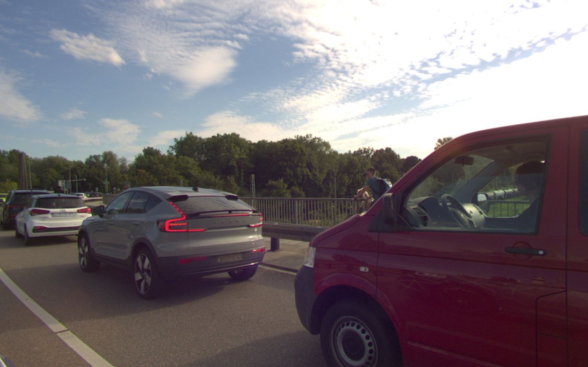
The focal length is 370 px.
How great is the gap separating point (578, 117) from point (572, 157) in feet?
0.74

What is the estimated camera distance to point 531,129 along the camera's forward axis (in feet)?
7.09

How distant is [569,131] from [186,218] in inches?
165

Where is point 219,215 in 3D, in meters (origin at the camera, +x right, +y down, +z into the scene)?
(-1.02, 0.44, 5.15)

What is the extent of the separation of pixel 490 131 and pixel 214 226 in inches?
148

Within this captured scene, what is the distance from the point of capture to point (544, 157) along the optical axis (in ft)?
7.59

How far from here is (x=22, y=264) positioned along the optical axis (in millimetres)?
8158

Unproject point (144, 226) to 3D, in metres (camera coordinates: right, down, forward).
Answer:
(-2.06, 0.58, 5.21)

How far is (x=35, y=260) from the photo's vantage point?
8.61m

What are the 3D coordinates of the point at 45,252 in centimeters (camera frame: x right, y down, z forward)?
(-641, 175, 978)

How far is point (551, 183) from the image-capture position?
2.00 meters

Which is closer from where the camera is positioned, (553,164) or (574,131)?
(574,131)

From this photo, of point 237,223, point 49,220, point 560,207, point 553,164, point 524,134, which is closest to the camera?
point 560,207

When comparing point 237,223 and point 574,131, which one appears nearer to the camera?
point 574,131

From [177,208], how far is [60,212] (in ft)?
26.5

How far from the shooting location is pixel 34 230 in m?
10.7

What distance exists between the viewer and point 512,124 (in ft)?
7.35

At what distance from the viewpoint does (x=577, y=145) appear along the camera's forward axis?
6.52 feet

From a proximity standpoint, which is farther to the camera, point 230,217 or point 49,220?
point 49,220

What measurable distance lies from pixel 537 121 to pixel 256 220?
13.7ft

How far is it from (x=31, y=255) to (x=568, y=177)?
11065mm

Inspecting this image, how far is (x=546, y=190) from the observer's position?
235 centimetres

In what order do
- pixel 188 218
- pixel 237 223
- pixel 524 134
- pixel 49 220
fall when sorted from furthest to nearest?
pixel 49 220 → pixel 237 223 → pixel 188 218 → pixel 524 134
